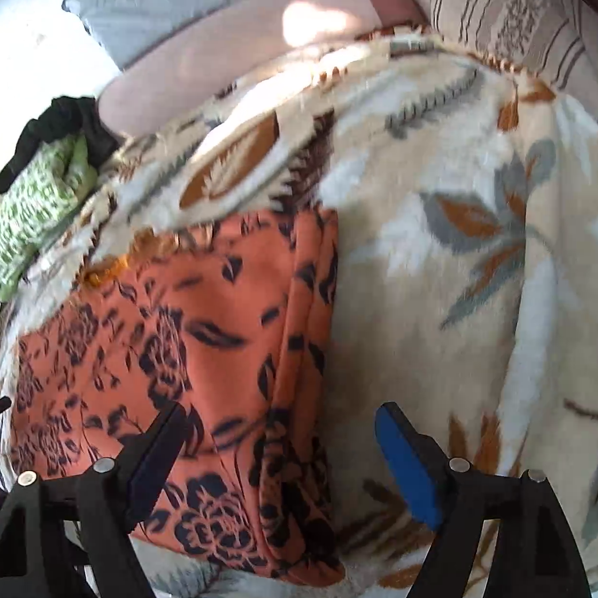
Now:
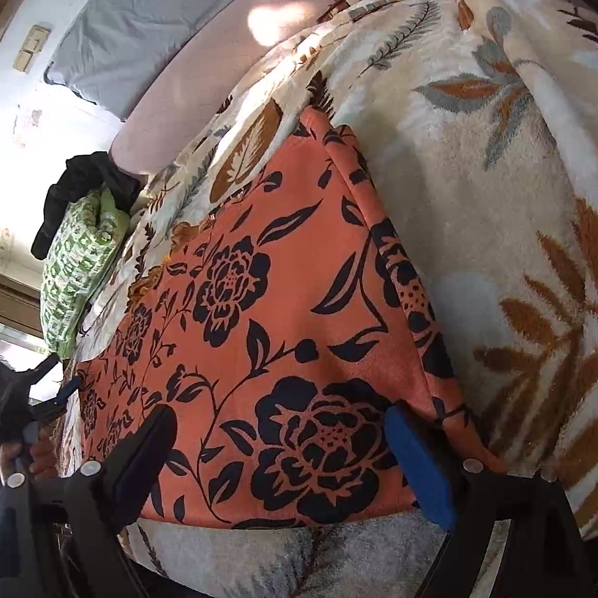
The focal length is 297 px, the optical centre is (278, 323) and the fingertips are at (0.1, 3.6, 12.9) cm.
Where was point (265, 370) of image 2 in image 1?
[197, 456]
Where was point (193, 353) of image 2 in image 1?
[136, 402]
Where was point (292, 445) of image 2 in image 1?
[205, 516]
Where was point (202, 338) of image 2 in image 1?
[145, 393]
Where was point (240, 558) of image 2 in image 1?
[160, 559]
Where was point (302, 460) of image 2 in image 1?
[209, 529]
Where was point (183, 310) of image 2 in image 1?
[130, 347]
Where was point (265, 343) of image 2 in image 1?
[195, 431]
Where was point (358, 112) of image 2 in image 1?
[352, 185]
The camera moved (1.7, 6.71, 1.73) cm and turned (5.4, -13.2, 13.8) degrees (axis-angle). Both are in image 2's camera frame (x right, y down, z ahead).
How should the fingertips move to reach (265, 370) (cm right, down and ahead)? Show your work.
Same point in image 1: (197, 456)
Lens distortion: too large to triangulate
Depth by eye ≈ 14.0 cm
Right of the camera = (x − centre x) × depth / focal length = (265 − 278) × 14.0 / 297 = -0.6 cm
Down from the camera = (y − centre y) × depth / focal length = (370 − 323) × 14.0 / 297 = 2.2 cm
Offset = (right, down, depth) − fingertips = (-0.6, 2.2, 14.0) − (0.1, 3.6, 12.9) = (-0.7, -1.4, 1.1) cm
Between the fingers? maybe
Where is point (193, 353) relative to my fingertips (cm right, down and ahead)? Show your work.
Same point in image 1: (136, 402)
Lens distortion: too large to triangulate
Depth by eye ≈ 19.4 cm
Right of the camera ≈ -5.7 cm
Down from the camera ≈ 2.0 cm
Offset = (right, down, depth) − fingertips = (-5.7, 2.0, 19.4) − (0.1, 3.6, 12.9) = (-5.8, -1.6, 6.5) cm
Between the fingers? no
